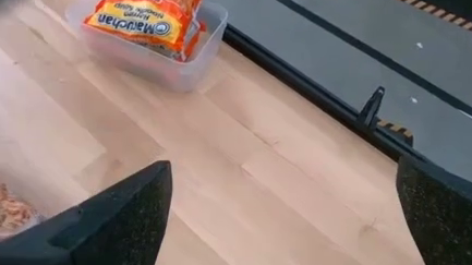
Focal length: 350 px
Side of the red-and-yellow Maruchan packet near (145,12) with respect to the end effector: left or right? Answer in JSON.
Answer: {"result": "left"}
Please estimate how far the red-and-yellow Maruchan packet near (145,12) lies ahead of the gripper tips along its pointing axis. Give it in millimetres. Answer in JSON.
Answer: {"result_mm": 364}
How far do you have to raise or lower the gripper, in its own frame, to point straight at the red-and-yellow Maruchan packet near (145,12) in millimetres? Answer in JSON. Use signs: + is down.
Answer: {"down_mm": -21}
